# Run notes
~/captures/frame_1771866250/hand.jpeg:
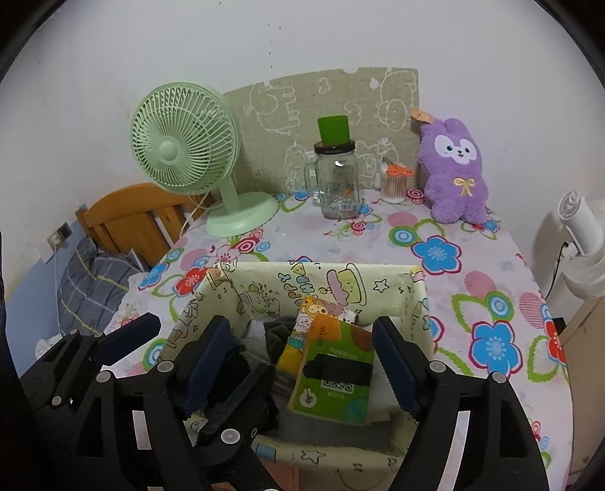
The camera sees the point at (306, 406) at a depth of 5in.
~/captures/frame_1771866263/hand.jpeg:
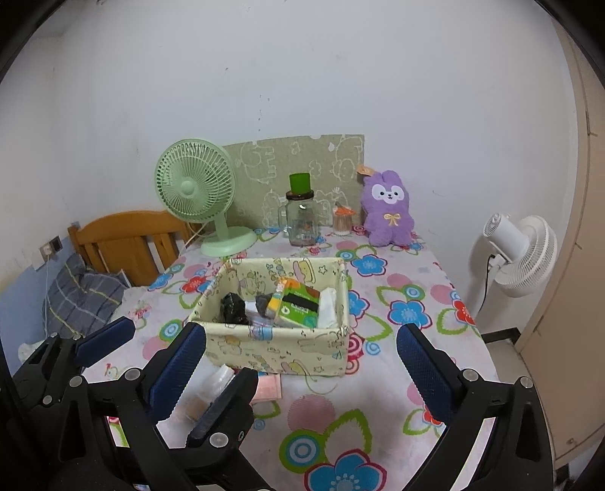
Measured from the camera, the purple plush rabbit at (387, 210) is 22in away.
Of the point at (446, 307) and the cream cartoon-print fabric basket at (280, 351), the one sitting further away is the point at (446, 307).
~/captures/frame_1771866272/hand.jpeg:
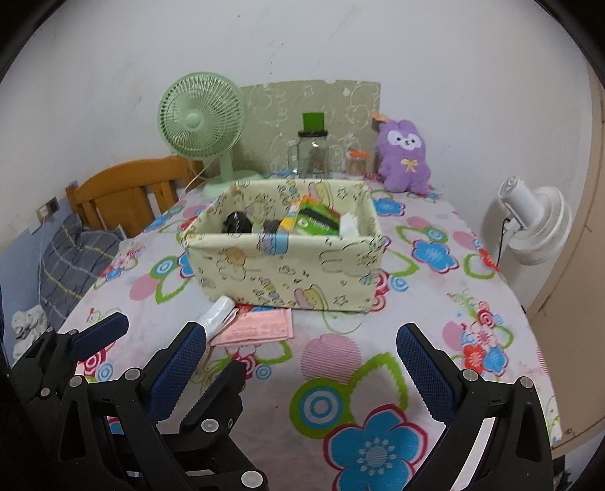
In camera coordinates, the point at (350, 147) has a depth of 24in.
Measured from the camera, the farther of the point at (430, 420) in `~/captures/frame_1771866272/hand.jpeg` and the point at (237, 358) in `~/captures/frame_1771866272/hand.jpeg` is the point at (237, 358) in `~/captures/frame_1771866272/hand.jpeg`.
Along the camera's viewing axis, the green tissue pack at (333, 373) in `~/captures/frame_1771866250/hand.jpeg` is 5in out.
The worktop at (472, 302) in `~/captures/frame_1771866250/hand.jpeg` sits 9in from the camera.
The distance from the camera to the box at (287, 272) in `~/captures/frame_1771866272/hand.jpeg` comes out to 9in.
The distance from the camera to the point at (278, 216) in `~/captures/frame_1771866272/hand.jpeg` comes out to 13in.
